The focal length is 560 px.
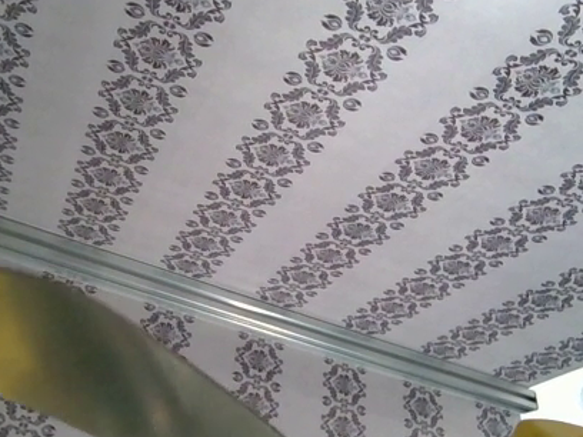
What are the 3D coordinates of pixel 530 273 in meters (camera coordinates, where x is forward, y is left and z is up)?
(0.678, -0.272, -0.064)

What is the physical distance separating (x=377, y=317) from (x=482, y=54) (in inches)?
17.07

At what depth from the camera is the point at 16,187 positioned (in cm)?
60.3

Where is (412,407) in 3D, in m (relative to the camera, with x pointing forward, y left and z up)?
(0.842, -0.175, -0.278)

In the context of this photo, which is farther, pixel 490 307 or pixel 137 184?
pixel 490 307

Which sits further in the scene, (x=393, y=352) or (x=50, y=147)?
(x=393, y=352)

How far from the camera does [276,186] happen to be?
578mm

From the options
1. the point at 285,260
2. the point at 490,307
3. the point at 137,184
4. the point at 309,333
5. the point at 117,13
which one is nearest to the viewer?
the point at 117,13

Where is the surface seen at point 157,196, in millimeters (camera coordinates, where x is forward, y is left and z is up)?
(601, 146, 24)

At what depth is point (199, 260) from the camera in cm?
70.1

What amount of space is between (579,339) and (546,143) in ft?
1.329

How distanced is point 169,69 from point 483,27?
0.791ft

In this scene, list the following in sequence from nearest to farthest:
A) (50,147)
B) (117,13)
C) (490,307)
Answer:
(117,13) < (50,147) < (490,307)

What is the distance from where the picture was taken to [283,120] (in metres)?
0.504

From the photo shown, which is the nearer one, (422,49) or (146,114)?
(422,49)

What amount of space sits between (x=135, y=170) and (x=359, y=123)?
232mm

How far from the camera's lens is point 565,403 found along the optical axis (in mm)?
2078

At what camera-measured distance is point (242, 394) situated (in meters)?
0.723

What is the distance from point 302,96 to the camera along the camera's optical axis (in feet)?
1.581

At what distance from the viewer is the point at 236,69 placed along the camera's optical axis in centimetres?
46.1

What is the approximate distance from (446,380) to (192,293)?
1.366 ft

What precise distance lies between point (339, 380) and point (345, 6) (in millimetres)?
547

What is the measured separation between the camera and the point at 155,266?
72.1 centimetres
